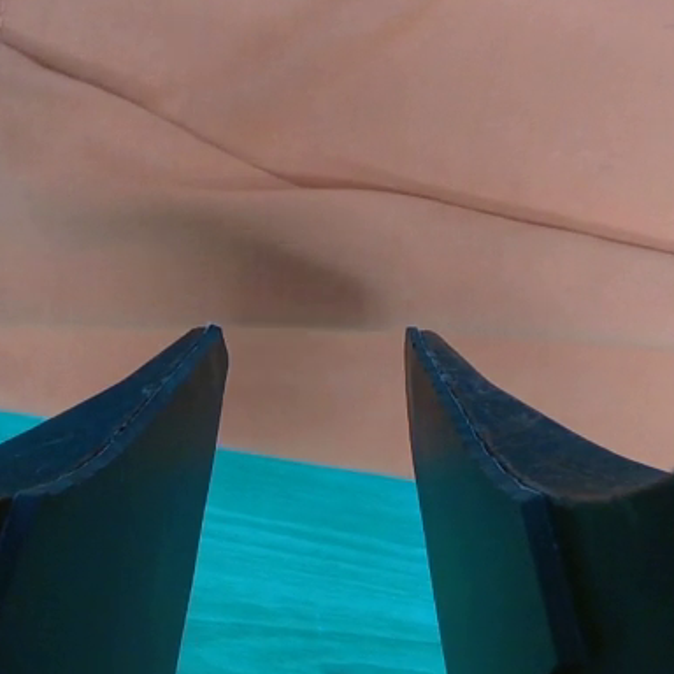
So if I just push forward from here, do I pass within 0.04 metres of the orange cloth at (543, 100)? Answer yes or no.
no

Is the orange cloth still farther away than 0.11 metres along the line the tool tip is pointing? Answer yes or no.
no

